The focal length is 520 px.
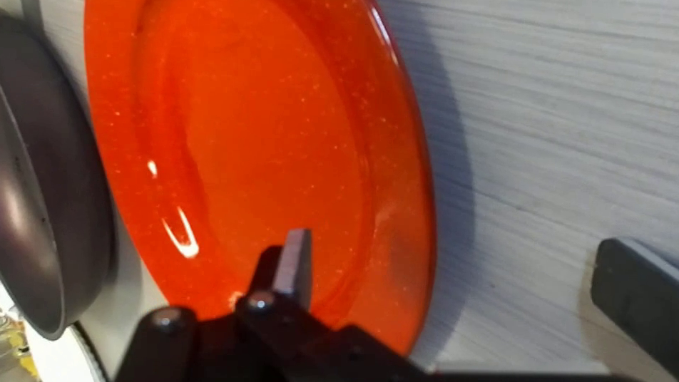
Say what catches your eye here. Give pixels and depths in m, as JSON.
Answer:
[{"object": "red plate", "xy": [266, 133], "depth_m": 0.248}]

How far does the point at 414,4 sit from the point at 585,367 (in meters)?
0.13

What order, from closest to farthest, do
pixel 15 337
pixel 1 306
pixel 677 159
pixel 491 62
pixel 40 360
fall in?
pixel 677 159
pixel 491 62
pixel 1 306
pixel 40 360
pixel 15 337

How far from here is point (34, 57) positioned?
38.6 cm

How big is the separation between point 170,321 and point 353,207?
121mm

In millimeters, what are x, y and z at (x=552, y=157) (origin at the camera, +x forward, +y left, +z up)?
(154, -63, 10)

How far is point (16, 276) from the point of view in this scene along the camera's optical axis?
0.55 metres

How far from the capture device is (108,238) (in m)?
0.42

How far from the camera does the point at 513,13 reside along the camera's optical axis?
0.15 meters

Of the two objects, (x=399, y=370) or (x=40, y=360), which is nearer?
(x=399, y=370)

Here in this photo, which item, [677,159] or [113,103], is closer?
[677,159]

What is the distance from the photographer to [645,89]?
131 mm

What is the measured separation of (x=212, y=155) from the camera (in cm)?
28.7

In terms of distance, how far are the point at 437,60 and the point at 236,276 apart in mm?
185

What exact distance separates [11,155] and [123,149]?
1.080 ft

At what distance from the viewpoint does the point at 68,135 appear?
14.88 inches

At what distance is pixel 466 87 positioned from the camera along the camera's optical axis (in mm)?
167

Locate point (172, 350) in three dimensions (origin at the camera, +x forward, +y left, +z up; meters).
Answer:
(0.101, 0.032, -0.031)
